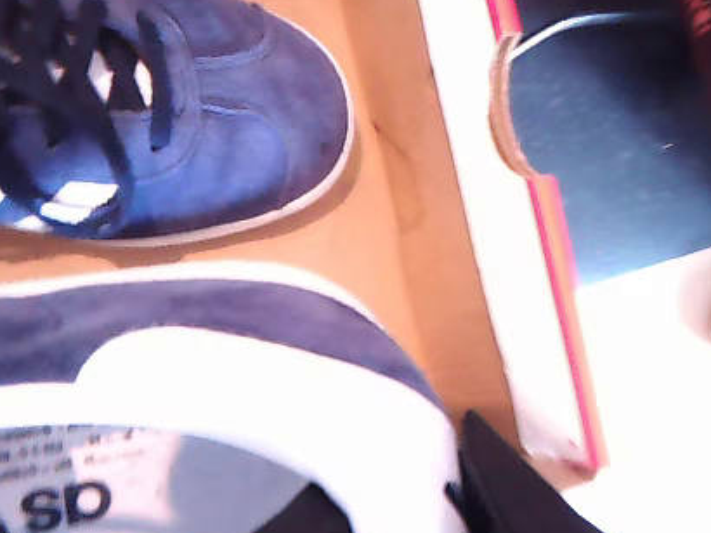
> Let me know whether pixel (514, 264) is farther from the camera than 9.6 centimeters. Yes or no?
Yes.
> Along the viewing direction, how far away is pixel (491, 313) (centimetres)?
24.7 centimeters.
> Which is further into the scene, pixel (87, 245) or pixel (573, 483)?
Pixel (87, 245).
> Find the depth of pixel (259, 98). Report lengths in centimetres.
26.4 centimeters.
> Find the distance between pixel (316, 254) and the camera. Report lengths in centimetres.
31.3 centimeters.
